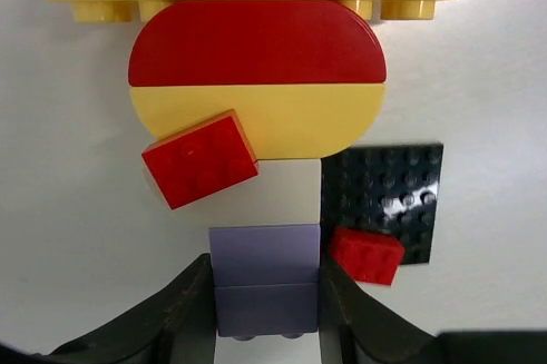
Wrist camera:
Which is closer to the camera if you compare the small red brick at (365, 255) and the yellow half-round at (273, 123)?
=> The yellow half-round is nearer the lens.
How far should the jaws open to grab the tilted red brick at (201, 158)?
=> Probably around 1.6cm.
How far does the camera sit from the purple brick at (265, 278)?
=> About 13.2cm.
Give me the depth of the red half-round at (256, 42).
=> About 10.3cm from the camera.
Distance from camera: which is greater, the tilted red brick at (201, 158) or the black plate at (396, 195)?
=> I'd go with the black plate.
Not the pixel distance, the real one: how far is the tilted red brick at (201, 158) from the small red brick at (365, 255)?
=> It comes to 7.4cm.
